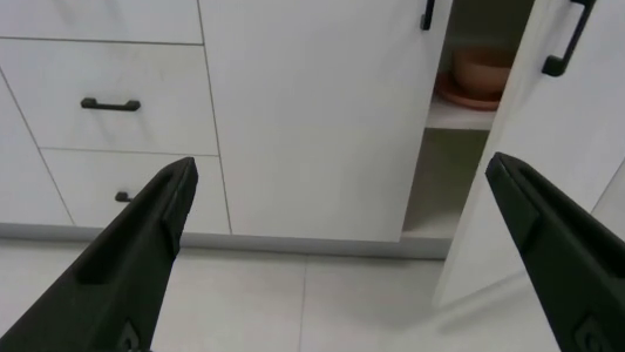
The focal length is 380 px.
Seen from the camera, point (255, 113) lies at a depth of 715 mm.
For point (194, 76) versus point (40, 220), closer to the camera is point (194, 76).
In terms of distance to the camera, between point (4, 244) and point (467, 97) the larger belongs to point (4, 244).
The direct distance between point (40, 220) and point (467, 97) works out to 998 mm.
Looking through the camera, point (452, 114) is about 758 mm away.
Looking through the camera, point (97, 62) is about 691 mm away.
